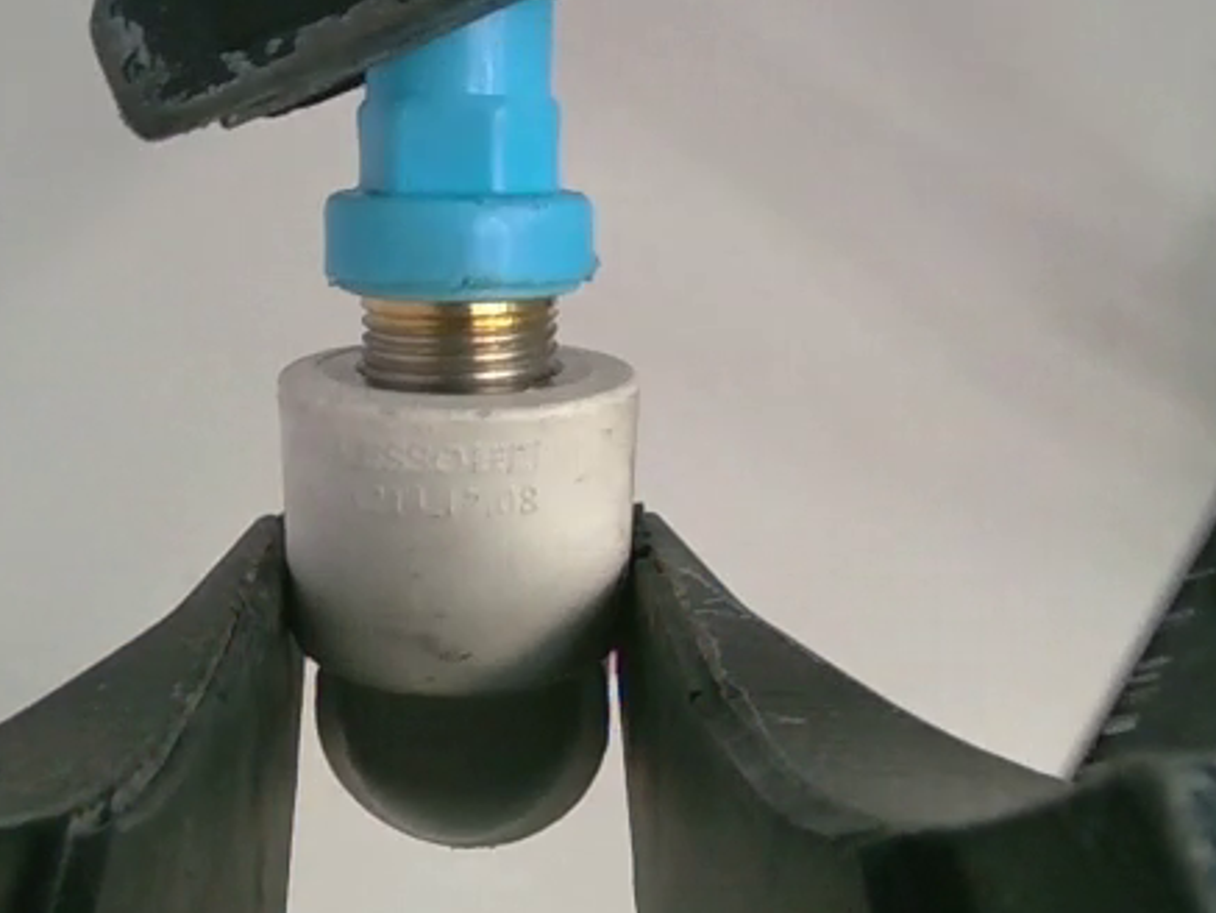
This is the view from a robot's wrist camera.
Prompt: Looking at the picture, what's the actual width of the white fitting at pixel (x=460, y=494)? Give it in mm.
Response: It's about 37 millimetres across.

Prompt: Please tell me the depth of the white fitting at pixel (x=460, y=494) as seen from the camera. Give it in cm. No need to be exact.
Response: The camera is 12 centimetres from the white fitting at pixel (x=460, y=494).

